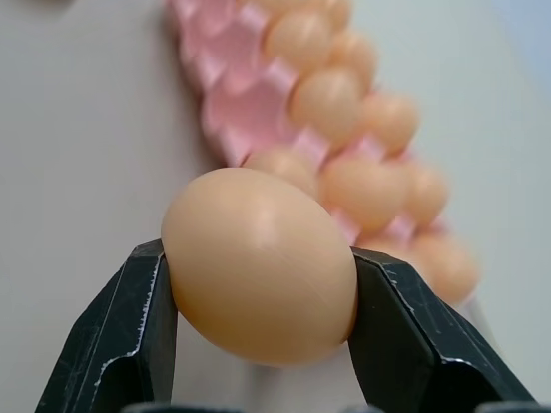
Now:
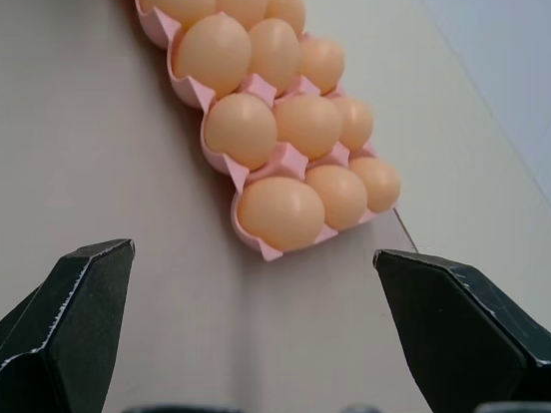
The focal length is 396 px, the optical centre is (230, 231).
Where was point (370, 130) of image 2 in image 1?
[444, 203]
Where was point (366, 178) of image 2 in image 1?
[433, 261]
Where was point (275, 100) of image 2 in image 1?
[329, 157]
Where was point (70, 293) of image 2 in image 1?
on the gripper
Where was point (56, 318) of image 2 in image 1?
on the gripper
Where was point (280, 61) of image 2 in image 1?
[339, 114]
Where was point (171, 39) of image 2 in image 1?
[211, 82]
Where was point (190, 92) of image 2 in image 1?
[223, 142]
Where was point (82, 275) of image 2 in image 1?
on the gripper
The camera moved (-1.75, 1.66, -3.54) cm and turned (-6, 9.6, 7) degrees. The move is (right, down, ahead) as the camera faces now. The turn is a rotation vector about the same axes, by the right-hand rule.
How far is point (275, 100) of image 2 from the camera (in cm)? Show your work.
In image 1: (329, 157)
Lens distortion: small
Corrected for the turn = (329, 157) rotated by (6, -9.6, -7) degrees = (250, 108)
Disparity in x = 250 − 275 = -25 px
Pixels from centre = 250 − 230 = 20 px
Depth = (focal length × move right − pixels from centre × move ahead) ÷ disparity = (396 × (-1.75) − 20 × (-3.54)) ÷ (-25) = (-693 − (-70.8)) ÷ (-25) = -622.2 ÷ (-25) = 24.9 cm
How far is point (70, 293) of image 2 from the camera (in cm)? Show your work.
In image 1: it moves with the camera, so can't triangulate
Depth by eye ≈ 6.5 cm
